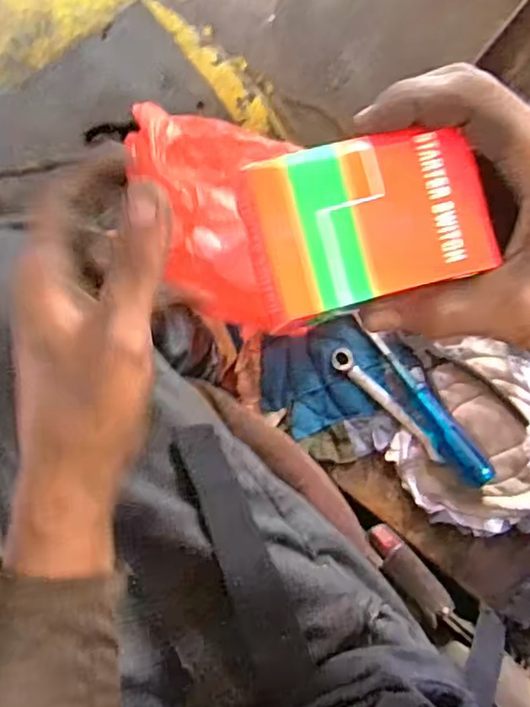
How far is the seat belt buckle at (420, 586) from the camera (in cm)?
51.9
